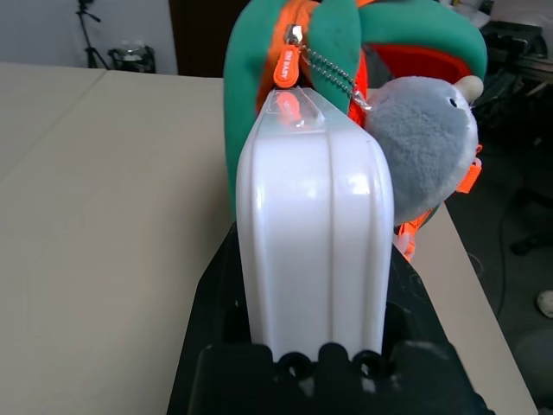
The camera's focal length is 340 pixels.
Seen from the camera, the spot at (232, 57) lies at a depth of 18.8 cm.
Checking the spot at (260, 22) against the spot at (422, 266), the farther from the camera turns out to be the spot at (422, 266).
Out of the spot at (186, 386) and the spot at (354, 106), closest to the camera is the spot at (186, 386).
